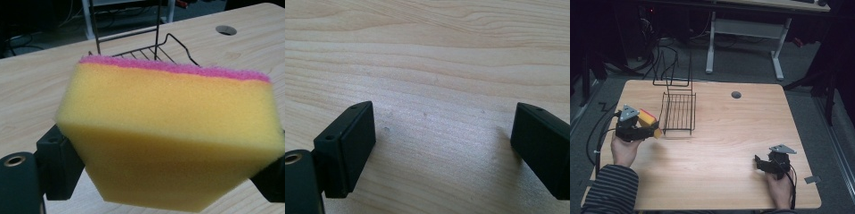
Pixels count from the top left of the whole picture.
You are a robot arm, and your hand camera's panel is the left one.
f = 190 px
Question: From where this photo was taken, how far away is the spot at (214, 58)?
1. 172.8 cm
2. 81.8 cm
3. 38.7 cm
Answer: 3. 38.7 cm

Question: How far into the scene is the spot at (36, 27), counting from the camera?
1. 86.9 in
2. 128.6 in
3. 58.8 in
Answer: 3. 58.8 in

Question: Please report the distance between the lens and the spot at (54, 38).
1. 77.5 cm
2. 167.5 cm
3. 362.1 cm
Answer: 2. 167.5 cm

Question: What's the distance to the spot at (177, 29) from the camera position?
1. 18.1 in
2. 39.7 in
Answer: 1. 18.1 in

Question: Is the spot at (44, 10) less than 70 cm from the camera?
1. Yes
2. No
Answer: 2. No

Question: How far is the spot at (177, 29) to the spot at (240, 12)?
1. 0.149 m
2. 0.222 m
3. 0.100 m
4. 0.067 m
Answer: 2. 0.222 m

